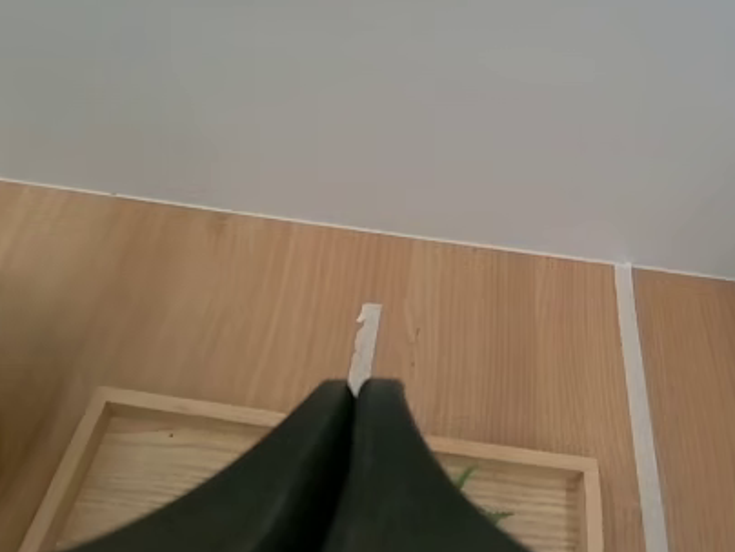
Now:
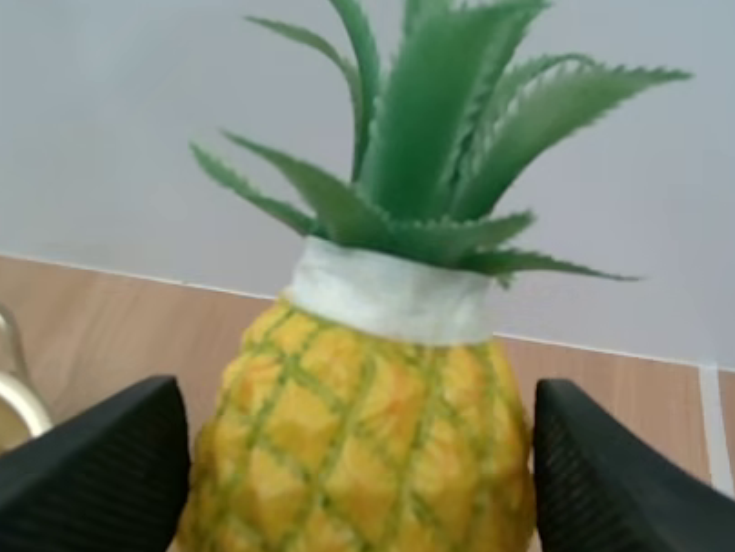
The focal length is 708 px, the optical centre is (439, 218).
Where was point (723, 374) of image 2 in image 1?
[636, 271]
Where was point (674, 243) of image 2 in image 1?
[589, 140]
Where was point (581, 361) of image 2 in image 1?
[505, 262]
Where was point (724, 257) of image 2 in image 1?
[636, 154]
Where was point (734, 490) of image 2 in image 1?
[643, 371]
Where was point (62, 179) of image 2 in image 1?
out of view
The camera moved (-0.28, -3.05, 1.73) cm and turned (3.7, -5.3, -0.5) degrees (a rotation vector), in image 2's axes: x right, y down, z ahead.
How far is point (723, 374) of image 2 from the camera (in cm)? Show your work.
Match in image 1: (636, 271)
Lens distortion: small
Corrected for the turn = (636, 271) rotated by (-3.7, 5.3, 0.5) degrees = (710, 322)
Disparity in y = 322 − 374 = -52 px
Pixels from centre = 322 − 218 = 104 px
Depth = (focal length × move down − pixels from centre × move ahead) / disparity = (708 × (-3.05) − 104 × 1.73) / (-52) = (-2159.4 − 179.92) / (-52) = -2339.32 / (-52) = 45.0 cm
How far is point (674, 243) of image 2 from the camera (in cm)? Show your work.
Match in image 1: (589, 140)
Lens distortion: small
Corrected for the turn = (589, 140) rotated by (-3.7, 5.3, 0.5) degrees = (659, 186)
Disparity in y = 186 − 243 = -57 px
Pixels from centre = 186 − 218 = -32 px
Depth = (focal length × move down − pixels from centre × move ahead) / disparity = (708 × (-3.05) − (-32) × 1.73) / (-57) = (-2159.4 − (-55.36)) / (-57) = -2104.04 / (-57) = 36.9 cm
